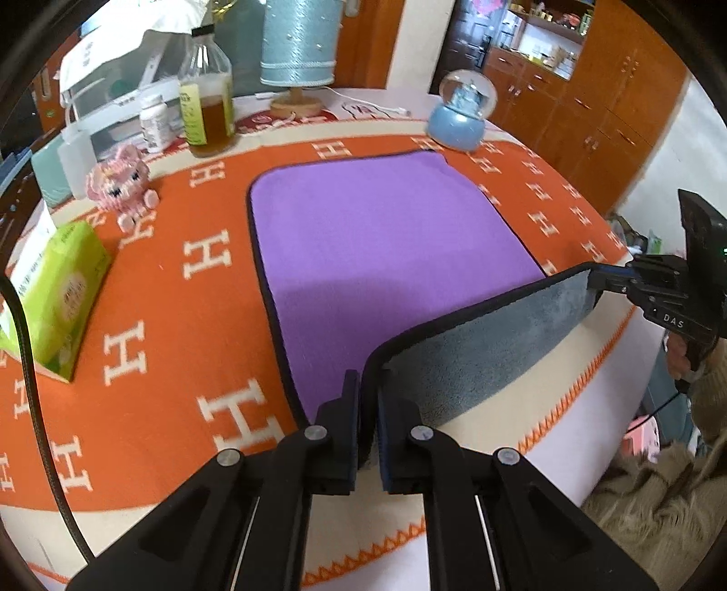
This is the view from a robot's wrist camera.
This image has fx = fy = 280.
Seen from the camera, the spot at x=242, y=135 lies at a depth of 351 mm.
The spot at x=197, y=345 appears at a camera distance of 178 mm.
The z-distance from the camera to the spot at x=178, y=436 is 142 mm.
